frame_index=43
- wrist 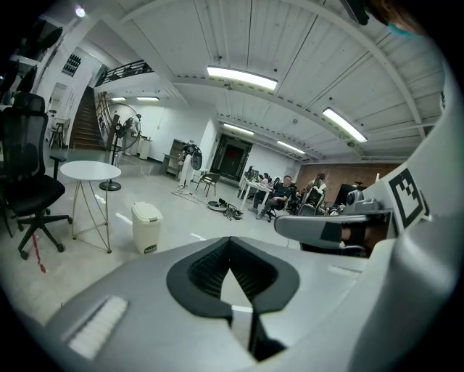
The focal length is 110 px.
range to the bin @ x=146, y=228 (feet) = 2.3
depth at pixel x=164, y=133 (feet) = 11.4
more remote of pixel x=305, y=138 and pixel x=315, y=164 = pixel x=315, y=164
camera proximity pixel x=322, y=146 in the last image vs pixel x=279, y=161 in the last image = pixel x=322, y=146 in the last image
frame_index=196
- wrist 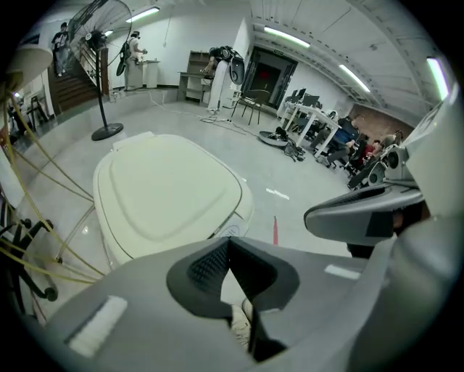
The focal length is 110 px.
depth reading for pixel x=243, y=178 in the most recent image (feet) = 2.7
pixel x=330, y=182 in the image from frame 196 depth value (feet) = 4.2
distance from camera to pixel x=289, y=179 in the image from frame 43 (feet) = 8.9
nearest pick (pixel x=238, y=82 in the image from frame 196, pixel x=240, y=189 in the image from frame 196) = pixel x=240, y=189 in the image from frame 196
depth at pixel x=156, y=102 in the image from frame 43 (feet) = 10.8
